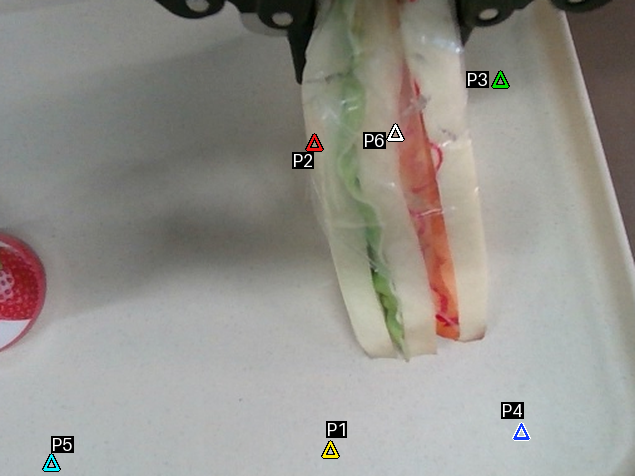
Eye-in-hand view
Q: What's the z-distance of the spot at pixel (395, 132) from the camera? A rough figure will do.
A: 126 mm
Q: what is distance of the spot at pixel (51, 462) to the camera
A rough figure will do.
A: 192 mm
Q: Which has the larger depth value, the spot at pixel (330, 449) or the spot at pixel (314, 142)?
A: the spot at pixel (330, 449)
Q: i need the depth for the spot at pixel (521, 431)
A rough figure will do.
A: 179 mm
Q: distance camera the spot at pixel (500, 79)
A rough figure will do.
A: 204 mm
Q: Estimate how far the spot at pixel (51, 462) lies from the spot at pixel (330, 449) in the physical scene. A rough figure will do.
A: 108 mm
